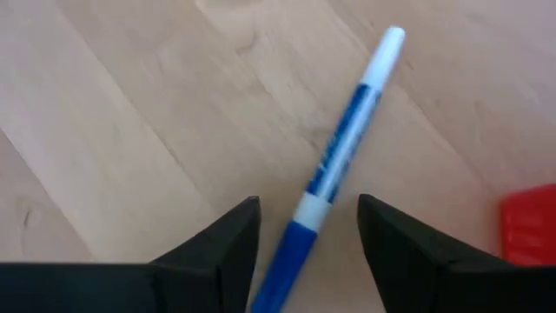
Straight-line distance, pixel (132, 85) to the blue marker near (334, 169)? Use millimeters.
That's roughly 90 mm.
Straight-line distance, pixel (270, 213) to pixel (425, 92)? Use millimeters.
That's roughly 83 mm.
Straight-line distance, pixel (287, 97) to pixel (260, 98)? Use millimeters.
That's roughly 11 mm.
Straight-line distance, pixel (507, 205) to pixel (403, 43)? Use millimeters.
That's roughly 79 mm.
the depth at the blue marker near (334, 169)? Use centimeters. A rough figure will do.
The blue marker near (334, 169) sits about 11 cm away.
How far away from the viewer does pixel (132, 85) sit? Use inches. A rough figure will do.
Roughly 5 in from the viewpoint.
